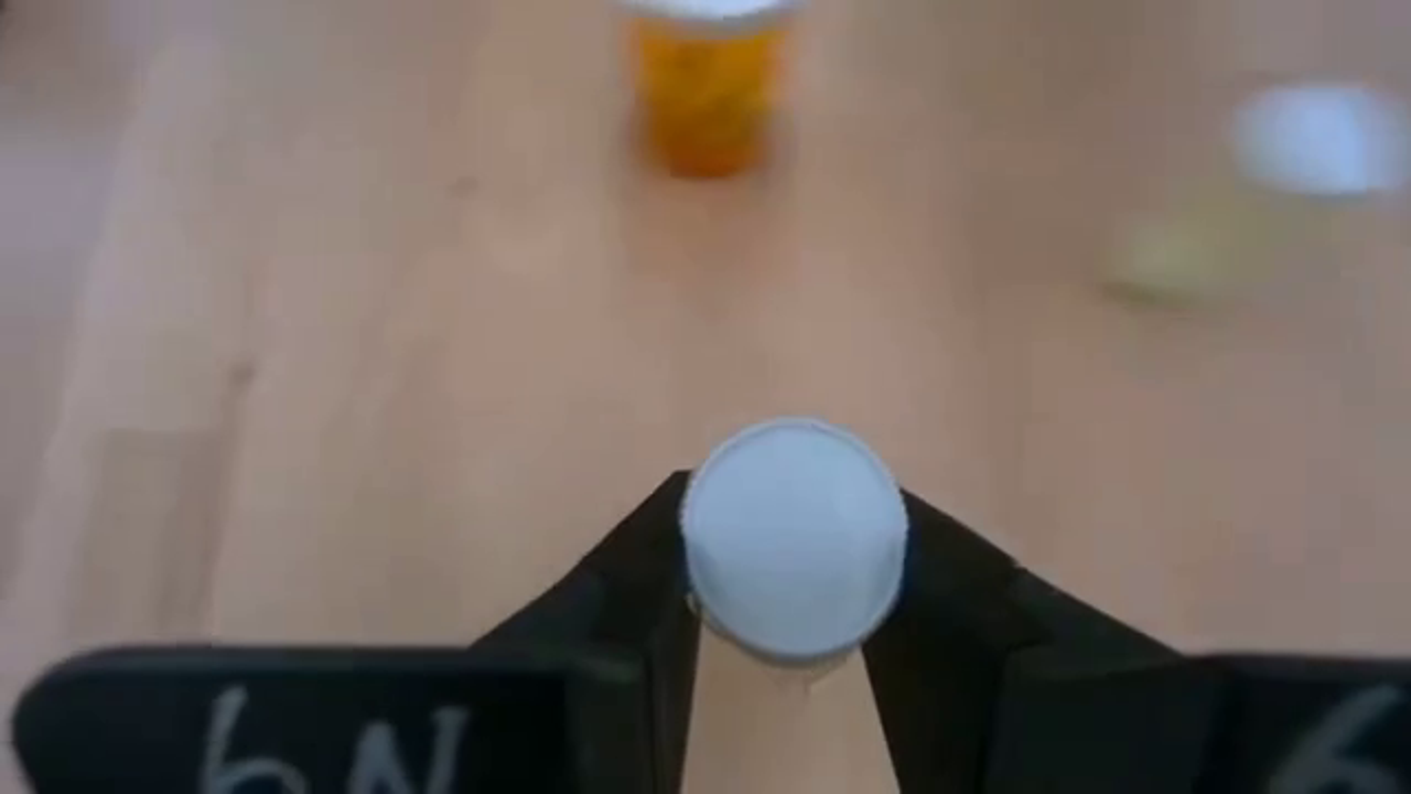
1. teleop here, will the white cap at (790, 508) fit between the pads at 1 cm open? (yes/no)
No.
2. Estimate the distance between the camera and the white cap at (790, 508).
8.6 cm.
